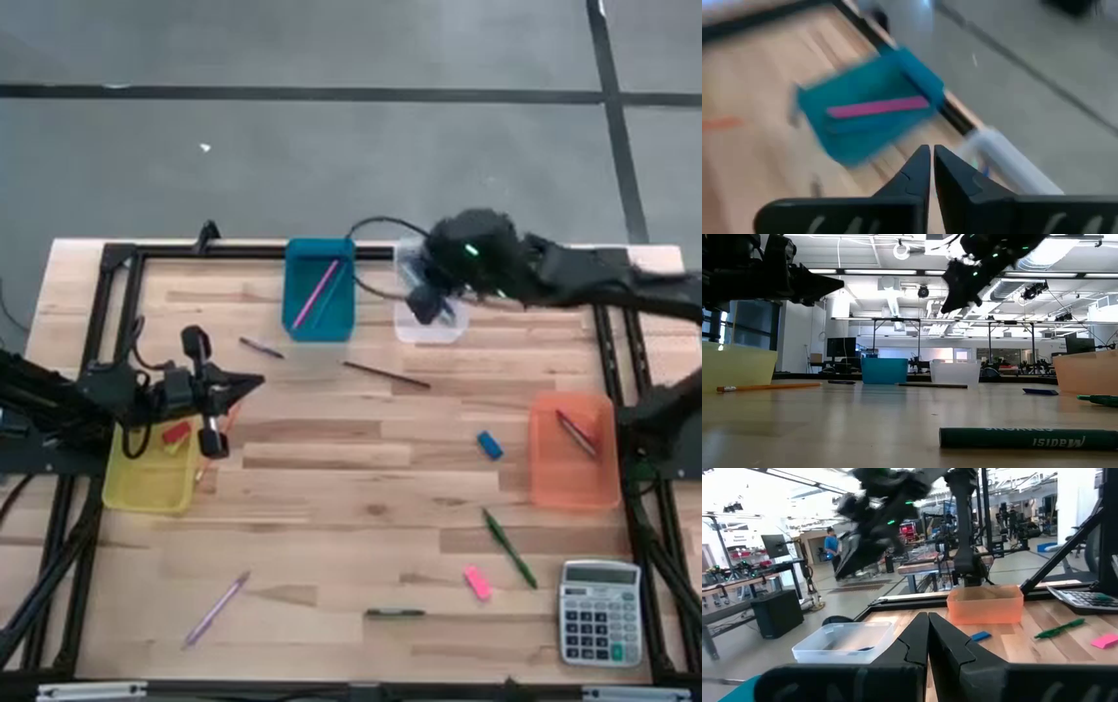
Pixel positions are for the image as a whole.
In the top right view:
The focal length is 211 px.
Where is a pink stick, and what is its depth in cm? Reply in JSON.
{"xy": [878, 106], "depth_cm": 34.1}
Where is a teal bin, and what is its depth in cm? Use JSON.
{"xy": [867, 117], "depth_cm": 32.9}
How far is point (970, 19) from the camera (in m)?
1.840
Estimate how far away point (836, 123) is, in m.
0.326
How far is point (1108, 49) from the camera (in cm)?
171.2
